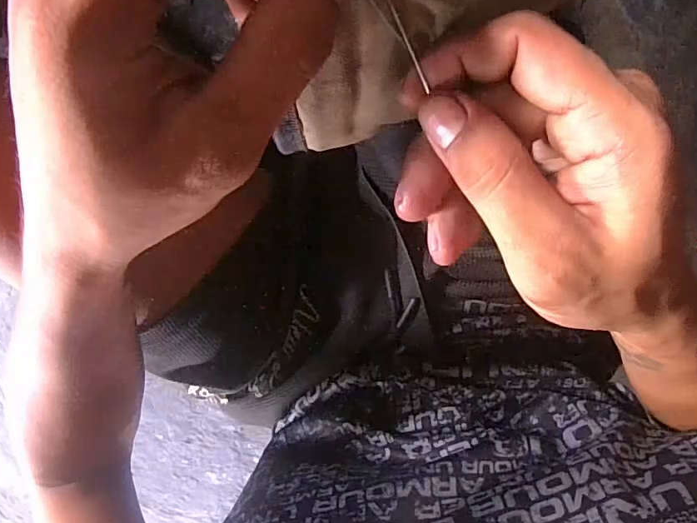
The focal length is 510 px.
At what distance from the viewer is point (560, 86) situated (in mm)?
126

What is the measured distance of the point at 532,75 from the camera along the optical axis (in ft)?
0.425

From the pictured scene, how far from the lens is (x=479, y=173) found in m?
0.138

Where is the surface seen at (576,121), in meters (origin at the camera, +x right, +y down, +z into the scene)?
(0.063, -0.037, 0.127)

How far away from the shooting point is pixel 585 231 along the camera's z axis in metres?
0.133

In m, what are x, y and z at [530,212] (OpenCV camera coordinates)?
(0.050, -0.013, 0.134)

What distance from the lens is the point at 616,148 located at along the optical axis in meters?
0.123

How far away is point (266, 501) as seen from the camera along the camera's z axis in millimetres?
272

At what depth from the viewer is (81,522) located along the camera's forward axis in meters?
0.231

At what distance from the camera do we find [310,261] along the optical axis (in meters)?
0.355

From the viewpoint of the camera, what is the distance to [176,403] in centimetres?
105.7
